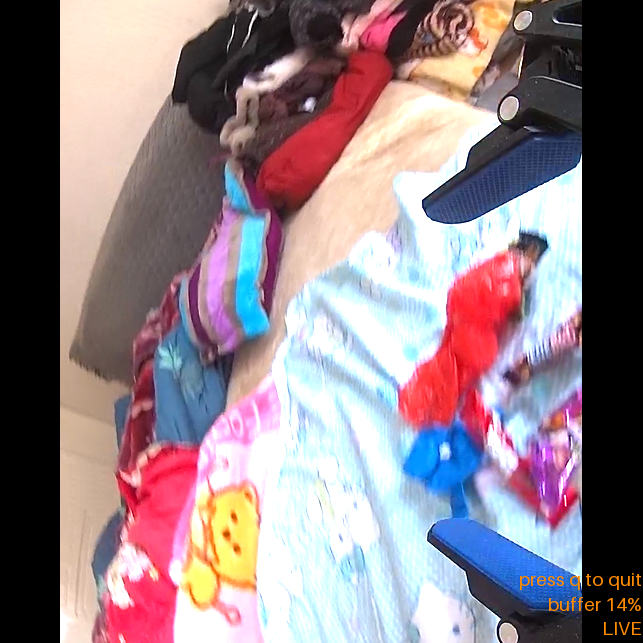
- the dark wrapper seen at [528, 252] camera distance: 25.2 cm
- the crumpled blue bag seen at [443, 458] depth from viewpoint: 24.9 cm
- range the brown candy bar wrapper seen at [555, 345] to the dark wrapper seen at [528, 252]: 8.3 cm
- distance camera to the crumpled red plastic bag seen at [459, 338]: 26.0 cm
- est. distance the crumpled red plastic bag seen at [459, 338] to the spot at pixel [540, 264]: 9.8 cm
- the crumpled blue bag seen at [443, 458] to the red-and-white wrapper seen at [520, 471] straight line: 6.7 cm
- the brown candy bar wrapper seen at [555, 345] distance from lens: 20.8 cm
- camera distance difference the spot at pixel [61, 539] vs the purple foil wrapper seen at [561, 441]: 149.9 cm
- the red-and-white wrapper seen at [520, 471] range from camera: 19.4 cm
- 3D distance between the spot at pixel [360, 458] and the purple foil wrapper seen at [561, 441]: 20.9 cm
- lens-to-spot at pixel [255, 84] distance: 88.9 cm
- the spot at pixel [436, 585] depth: 21.2 cm
